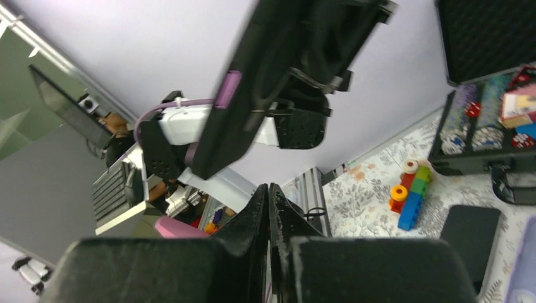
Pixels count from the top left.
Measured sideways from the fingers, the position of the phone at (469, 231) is 30.1 cm to the right.
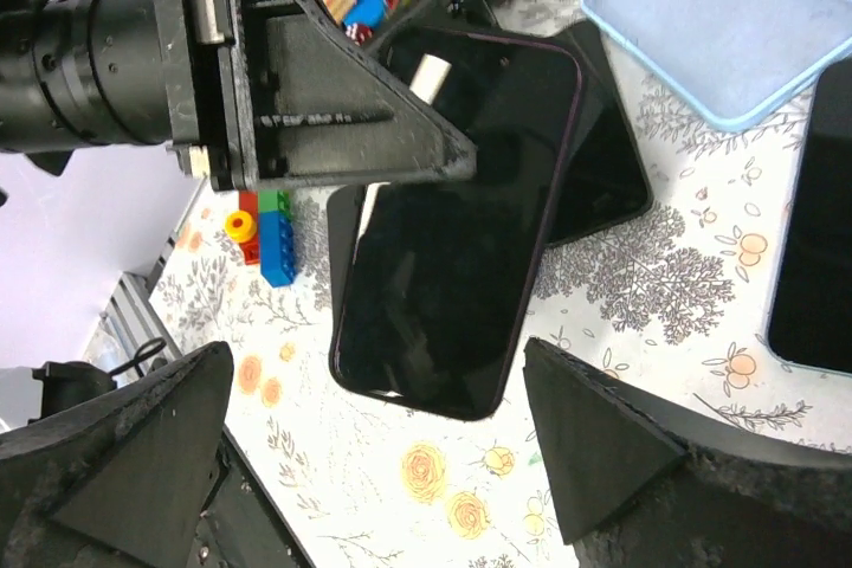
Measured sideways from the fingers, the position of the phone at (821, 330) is 19.2 cm to the right.
